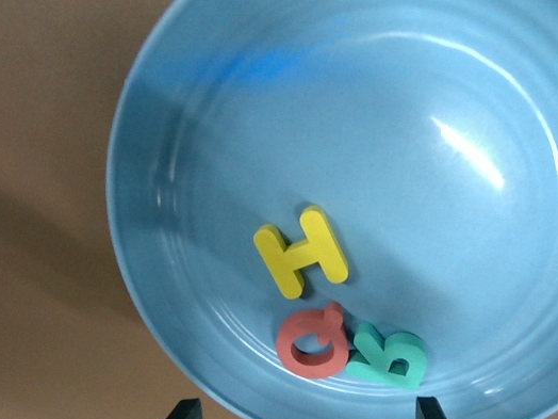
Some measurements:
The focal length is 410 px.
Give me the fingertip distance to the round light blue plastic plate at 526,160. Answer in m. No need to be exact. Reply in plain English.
I'd put it at 0.12 m.

